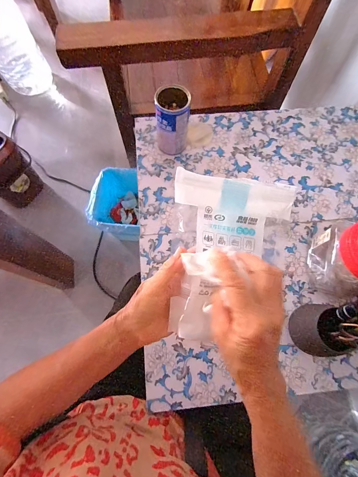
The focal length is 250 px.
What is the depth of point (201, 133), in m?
0.57
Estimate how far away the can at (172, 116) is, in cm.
50.0
